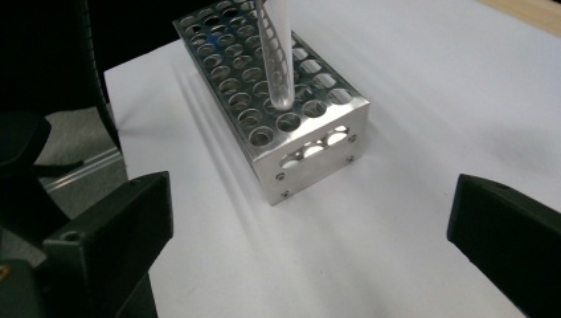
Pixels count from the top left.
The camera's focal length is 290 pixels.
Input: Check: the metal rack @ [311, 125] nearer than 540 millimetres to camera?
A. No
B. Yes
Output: B. Yes
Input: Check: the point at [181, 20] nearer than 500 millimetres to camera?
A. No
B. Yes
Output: B. Yes
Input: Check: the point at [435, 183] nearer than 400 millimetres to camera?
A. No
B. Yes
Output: B. Yes
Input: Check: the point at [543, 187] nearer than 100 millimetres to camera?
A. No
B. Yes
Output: A. No
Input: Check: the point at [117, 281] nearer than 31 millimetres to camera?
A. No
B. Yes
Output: A. No
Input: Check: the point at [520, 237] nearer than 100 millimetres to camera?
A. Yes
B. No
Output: A. Yes
